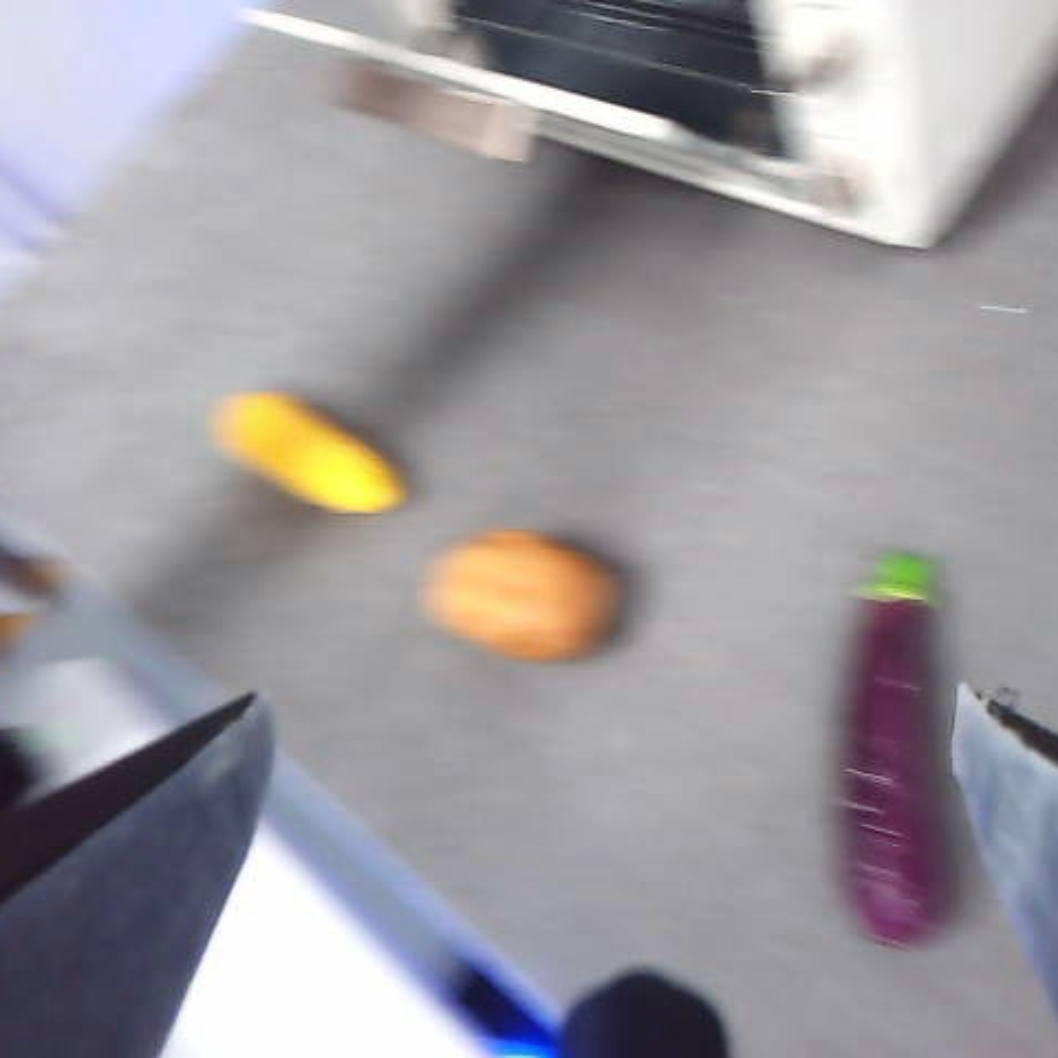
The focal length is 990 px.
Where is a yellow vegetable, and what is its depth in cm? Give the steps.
Location: (274, 435)
Edge pixels: (289, 489), (329, 421)
Span in the image = √((329 - 289)² + (489 - 421)²) = 79 px
Actual span ≈ 4.7 cm
Depth = focal length · actual span / span in the image = 990 · 4.7 / 79 = 58.9 cm
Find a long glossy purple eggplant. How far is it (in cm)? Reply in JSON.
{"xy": [891, 847], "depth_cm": 39.6}
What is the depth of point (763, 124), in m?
0.51
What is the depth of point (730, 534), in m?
0.51
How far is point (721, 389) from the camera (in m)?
0.55
